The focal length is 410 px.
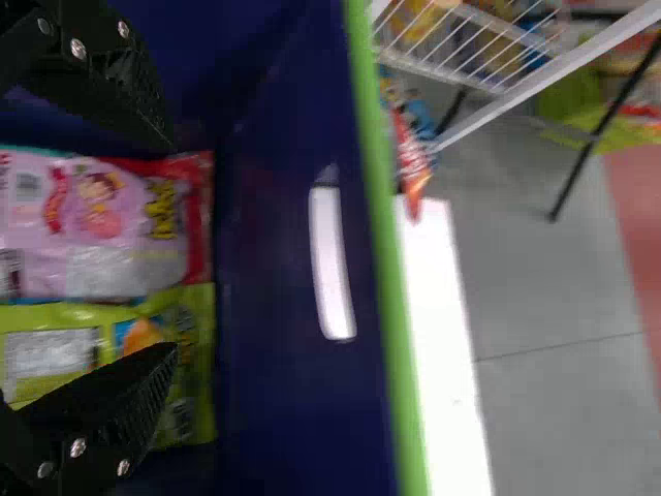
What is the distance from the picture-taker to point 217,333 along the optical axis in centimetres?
42.3

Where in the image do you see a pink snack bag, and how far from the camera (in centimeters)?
(114,223), 37.6 centimeters

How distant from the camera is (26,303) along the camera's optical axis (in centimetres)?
35.2

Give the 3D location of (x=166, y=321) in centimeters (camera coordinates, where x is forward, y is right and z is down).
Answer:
(38.2, -15.9, 7.2)

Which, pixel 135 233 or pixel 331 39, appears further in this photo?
pixel 135 233

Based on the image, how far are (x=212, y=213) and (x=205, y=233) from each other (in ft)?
0.09

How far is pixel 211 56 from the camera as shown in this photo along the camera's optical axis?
31.4 cm

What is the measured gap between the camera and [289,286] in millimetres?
300

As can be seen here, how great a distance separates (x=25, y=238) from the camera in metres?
0.34

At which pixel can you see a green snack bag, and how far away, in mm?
(196, 336), 405 mm

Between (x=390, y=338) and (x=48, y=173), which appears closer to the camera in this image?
(x=390, y=338)

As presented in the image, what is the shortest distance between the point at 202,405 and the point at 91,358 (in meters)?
0.13

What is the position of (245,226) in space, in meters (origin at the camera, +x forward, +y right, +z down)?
(0.378, -0.083, -0.017)

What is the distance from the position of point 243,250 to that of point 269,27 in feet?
0.62

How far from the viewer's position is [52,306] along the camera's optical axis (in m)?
0.34

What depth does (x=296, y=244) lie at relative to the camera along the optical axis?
0.29m

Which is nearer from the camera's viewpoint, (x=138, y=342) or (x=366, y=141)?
(x=366, y=141)

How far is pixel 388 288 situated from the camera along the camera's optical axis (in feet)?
0.69

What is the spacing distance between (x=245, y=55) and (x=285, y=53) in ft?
0.11
